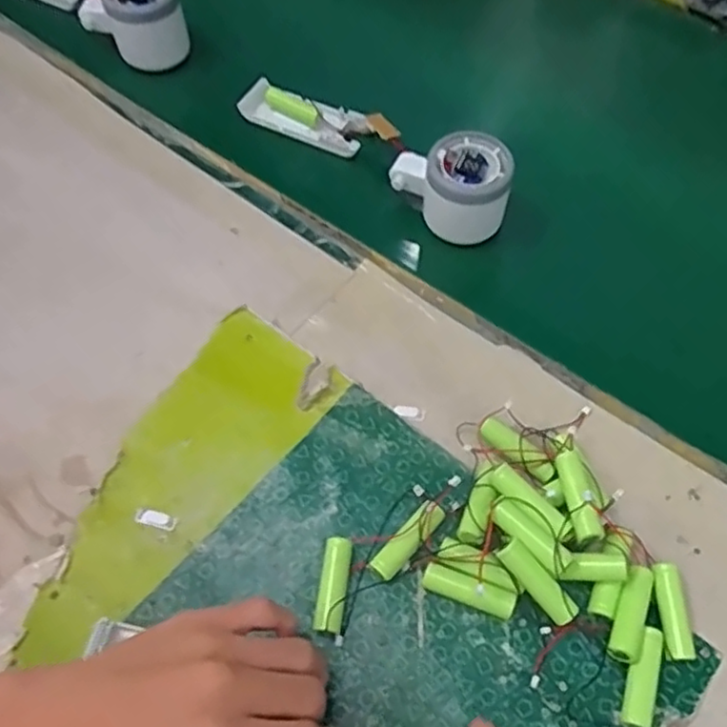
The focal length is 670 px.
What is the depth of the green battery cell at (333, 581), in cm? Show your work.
Opposite edges: (340, 536), (326, 635)
Actual size ≈ 5.3 cm
Size in pixels = √((340 − 326)² + (635 − 536)²) = 100 px
Depth = focal length × actual size ÷ size in pixels = 670 × 5.3 ÷ 100 = 35.5 cm
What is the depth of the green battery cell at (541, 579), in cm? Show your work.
Opposite edges: (502, 546), (571, 622)
Actual size ≈ 5.2 cm
Size in pixels = √((571 − 502)² + (622 − 546)²) = 103 px
Depth = focal length × actual size ÷ size in pixels = 670 × 5.2 ÷ 103 = 33.8 cm
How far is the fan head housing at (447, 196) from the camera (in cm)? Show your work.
Opposite edges: (388, 174), (514, 174)
Actual size ≈ 9.0 cm
Size in pixels = 514 − 388 = 126 px
Depth = focal length × actual size ÷ size in pixels = 670 × 9.0 ÷ 126 = 47.9 cm
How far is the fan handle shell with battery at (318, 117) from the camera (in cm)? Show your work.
Opposite edges: (242, 97), (395, 144)
Actual size ≈ 12.6 cm
Size in pixels = √((395 − 242)² + (144 − 97)²) = 160 px
Depth = focal length × actual size ÷ size in pixels = 670 × 12.6 ÷ 160 = 52.8 cm
